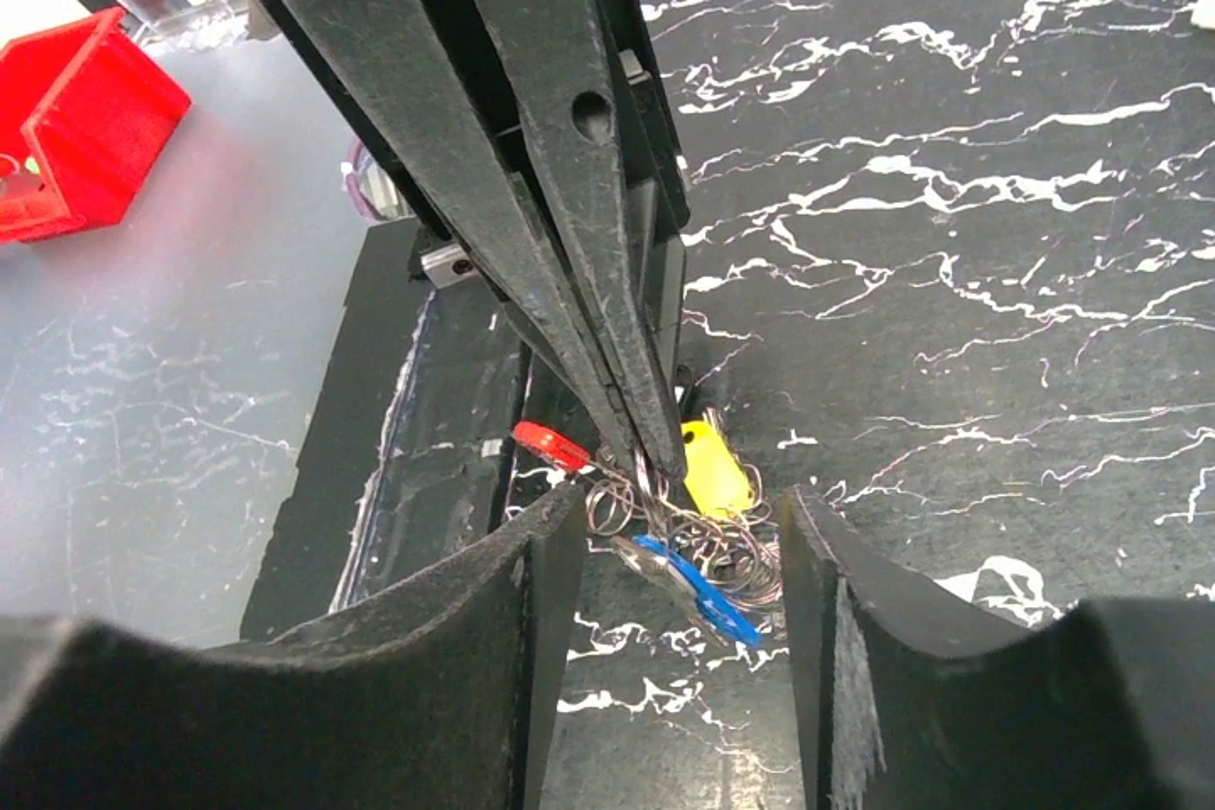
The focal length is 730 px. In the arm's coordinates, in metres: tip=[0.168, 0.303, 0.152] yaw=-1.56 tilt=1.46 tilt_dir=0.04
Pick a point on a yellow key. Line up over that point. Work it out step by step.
Yellow key: at (718, 481)
Spot straight below the gripper: (791, 665)
Offset right in the picture ≈ -0.021 m
Offset up in the picture ≈ 0.068 m
Picture right, in the arm's axes = (cos(yaw), sin(yaw)) = (cos(-1.56), sin(-1.56)) = (0.011, -1.000)
Picture up, in the arm's axes = (-sin(yaw), cos(yaw)) = (1.000, 0.011)
Move = offset right × picture right + offset up × picture up = -0.021 × (0.011, -1.000) + 0.068 × (1.000, 0.011) = (0.068, 0.022) m
Target = tip + move = (0.168, 0.303) + (0.068, 0.022) = (0.236, 0.325) m
Distance to move = √(0.068² + 0.022²) = 0.071 m
Lined up to begin with (within 0.02 m)? 0.071 ≥ 0.02, so no
